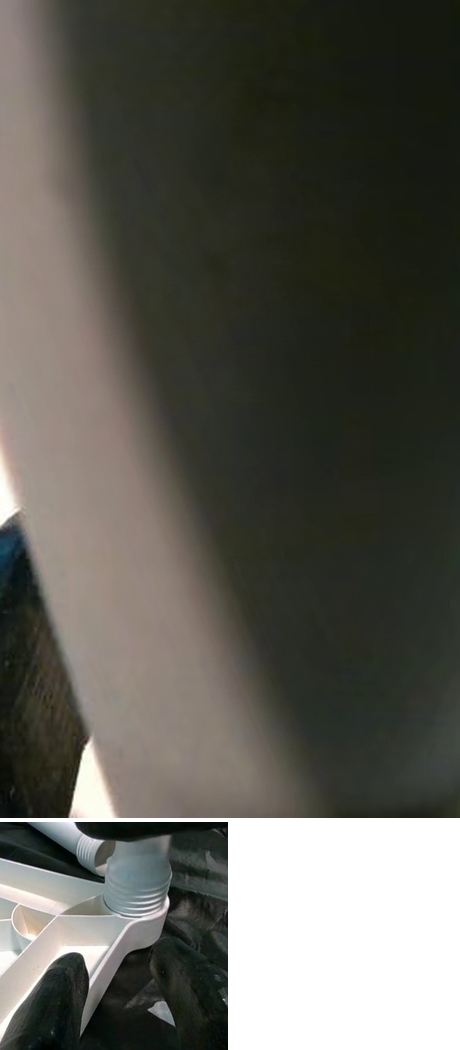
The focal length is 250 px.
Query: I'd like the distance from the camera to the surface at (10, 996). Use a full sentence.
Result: The surface at (10, 996) appears at a camera distance of 14.5 centimetres.
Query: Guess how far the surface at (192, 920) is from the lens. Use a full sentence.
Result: In this image, the depth of the surface at (192, 920) is roughly 22.1 centimetres.
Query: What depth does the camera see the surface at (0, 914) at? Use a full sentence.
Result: In camera coordinates, the surface at (0, 914) has a depth of 20.1 centimetres.
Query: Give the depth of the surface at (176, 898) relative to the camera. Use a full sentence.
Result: The surface at (176, 898) appears at a camera distance of 24.0 centimetres.
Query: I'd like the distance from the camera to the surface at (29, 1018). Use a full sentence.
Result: The surface at (29, 1018) is at a depth of 6.1 centimetres.
